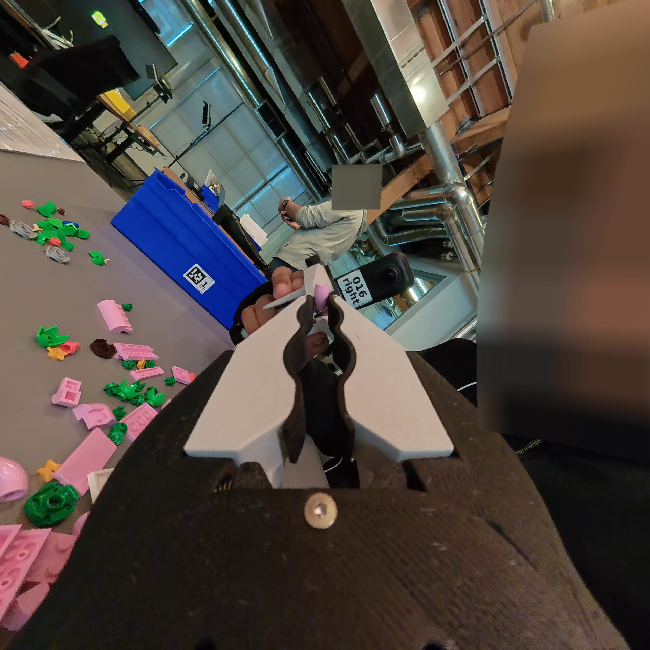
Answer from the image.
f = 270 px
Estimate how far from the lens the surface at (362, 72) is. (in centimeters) 323.9 cm from the camera.
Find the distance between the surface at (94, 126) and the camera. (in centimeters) It's roughly 406.2 cm from the lens.
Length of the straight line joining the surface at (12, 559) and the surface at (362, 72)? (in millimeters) Around 4435 mm, point to point.
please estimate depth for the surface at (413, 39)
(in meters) It's roughly 2.103 m from the lens.
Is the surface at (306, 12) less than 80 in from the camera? No.
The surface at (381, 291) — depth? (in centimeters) I'd estimate 30.5 cm.
